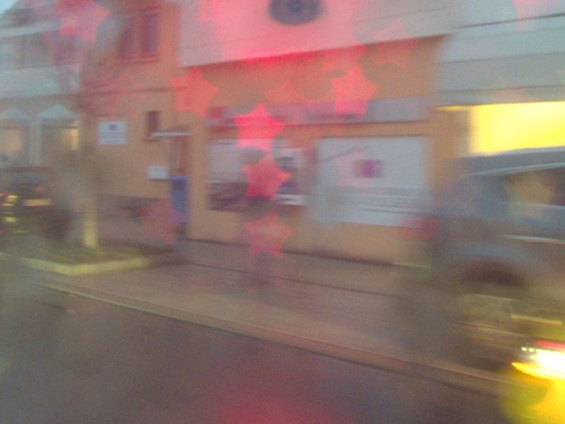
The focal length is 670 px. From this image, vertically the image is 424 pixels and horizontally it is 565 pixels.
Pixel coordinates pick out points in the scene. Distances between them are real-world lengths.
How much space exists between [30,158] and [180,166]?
6778 millimetres

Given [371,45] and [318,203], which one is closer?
[371,45]

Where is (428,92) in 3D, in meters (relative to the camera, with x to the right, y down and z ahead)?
(2.36, -1.86, 10.57)

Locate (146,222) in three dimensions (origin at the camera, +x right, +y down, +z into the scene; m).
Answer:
(-4.07, 0.28, 20.38)

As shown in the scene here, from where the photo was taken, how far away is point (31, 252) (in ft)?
37.6

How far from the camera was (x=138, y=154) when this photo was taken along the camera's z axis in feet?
67.8

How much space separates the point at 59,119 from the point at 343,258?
13624 mm

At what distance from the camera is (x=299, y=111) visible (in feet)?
40.4

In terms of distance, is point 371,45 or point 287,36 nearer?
point 371,45

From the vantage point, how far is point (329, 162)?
1208cm

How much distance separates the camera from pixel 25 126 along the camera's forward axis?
76.2 ft

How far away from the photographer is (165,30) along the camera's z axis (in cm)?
1988

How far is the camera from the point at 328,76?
39.2ft

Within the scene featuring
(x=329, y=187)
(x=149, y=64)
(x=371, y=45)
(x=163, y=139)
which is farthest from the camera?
(x=149, y=64)

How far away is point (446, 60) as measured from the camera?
9.27 meters

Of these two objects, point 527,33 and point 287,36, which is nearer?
point 527,33

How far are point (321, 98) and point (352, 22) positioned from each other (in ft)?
4.90

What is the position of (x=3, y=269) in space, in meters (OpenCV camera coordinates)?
(-4.47, 0.88, 11.07)

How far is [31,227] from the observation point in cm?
1247

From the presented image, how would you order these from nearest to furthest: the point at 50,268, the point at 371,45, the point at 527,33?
the point at 527,33 < the point at 50,268 < the point at 371,45

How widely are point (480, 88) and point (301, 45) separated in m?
4.22

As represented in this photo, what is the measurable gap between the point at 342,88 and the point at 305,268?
3.18 m

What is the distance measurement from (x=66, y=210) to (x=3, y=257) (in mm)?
1460
